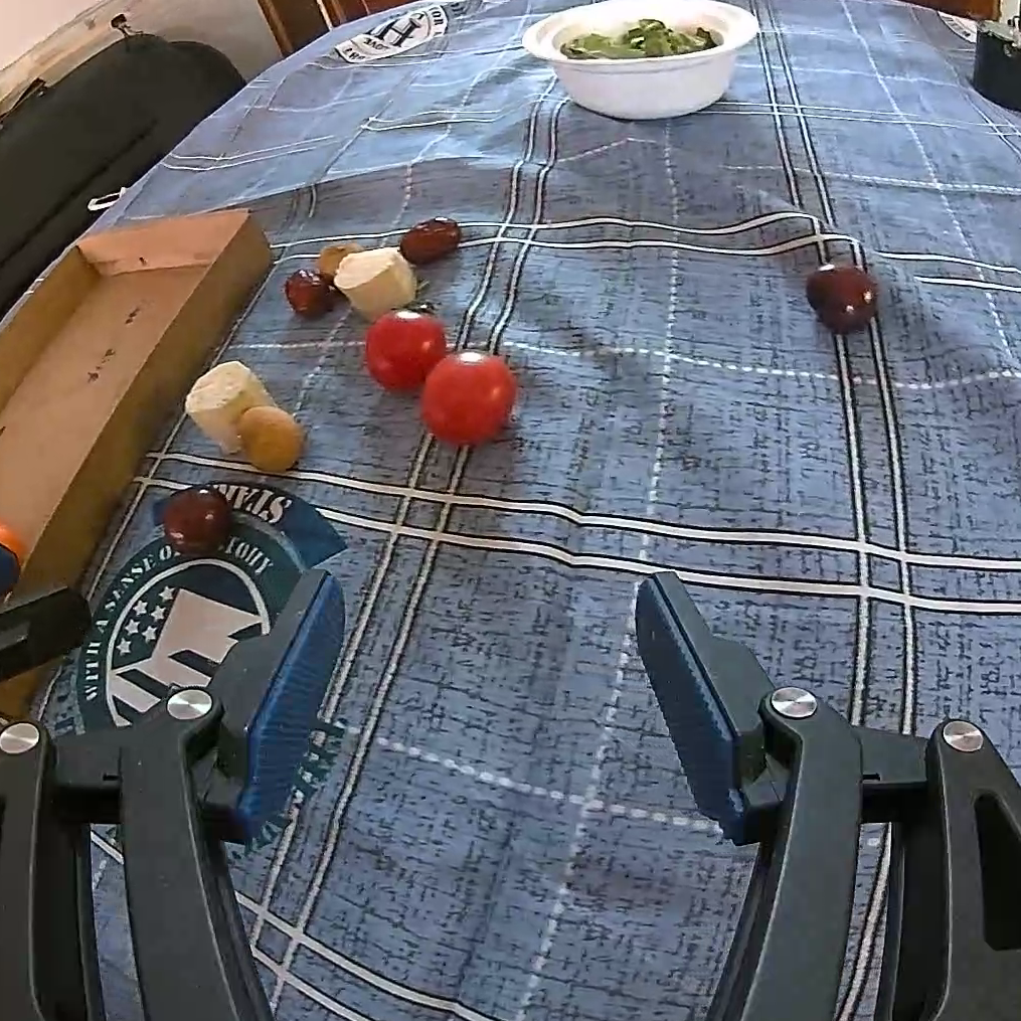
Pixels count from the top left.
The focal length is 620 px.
Q1. To set a sponge in the same half of the image as the round brown fruit seen at (841, 295), should the robot put it in the right or left half?
A: left
B: right
A1. B

Q2. If air were blown at the round brown fruit seen at (841, 295) from the outside inward toward the photo's middle, which way would the round brown fruit seen at (841, 295) be pushed, right or left?
A: left
B: right
A2. A

